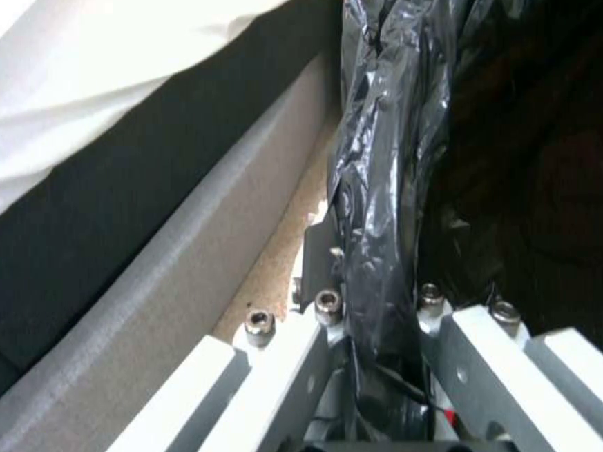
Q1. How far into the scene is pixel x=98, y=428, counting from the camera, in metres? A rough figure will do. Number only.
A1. 0.41

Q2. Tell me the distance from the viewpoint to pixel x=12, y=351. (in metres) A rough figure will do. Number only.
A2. 0.34

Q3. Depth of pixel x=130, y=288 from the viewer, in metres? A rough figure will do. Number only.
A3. 0.42

